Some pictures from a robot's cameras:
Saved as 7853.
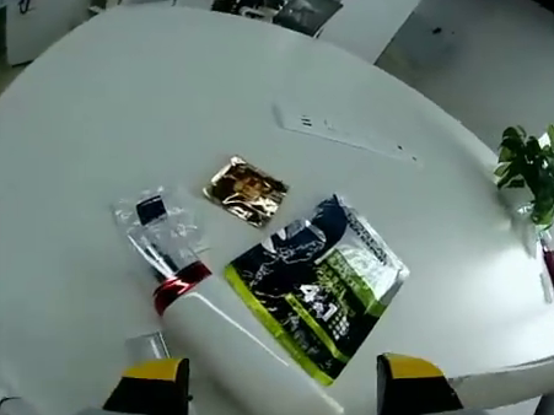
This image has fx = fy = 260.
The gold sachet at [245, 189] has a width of 6.3 cm.
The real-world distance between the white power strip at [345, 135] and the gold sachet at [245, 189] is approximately 20.6 cm.
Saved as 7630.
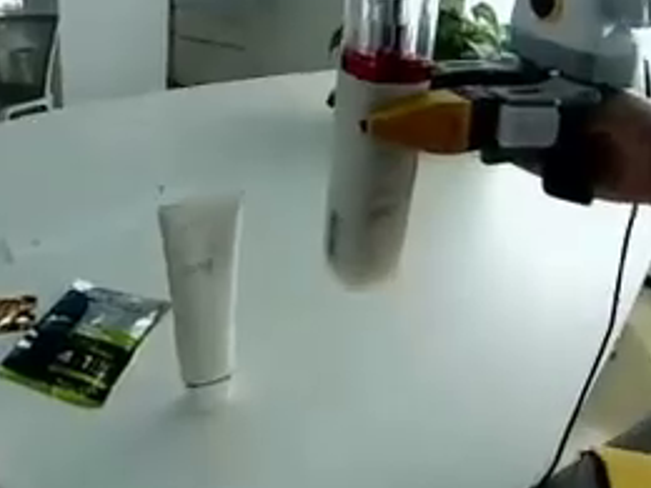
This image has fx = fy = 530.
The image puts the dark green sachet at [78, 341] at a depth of 47.2 cm.
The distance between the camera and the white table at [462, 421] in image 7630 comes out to 41.0 cm.
